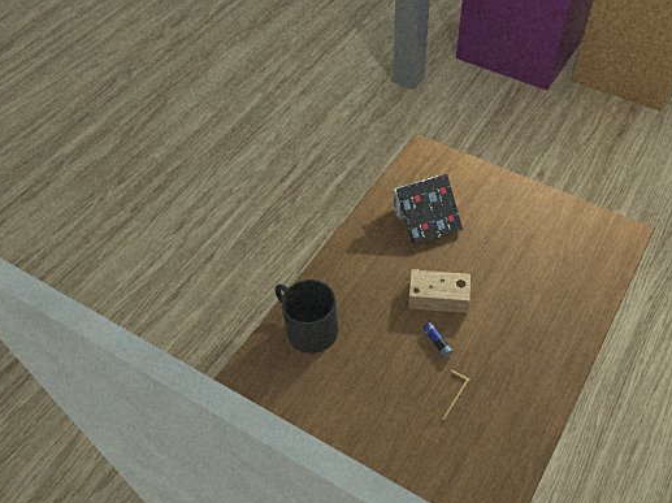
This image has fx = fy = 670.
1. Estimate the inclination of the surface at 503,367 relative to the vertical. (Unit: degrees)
90
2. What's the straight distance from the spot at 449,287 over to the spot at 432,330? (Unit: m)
0.08
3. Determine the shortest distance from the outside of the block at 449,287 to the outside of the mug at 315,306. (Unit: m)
0.13
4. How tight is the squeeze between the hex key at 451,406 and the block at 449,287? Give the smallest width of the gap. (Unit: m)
0.12
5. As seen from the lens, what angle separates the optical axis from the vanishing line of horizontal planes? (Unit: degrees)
51
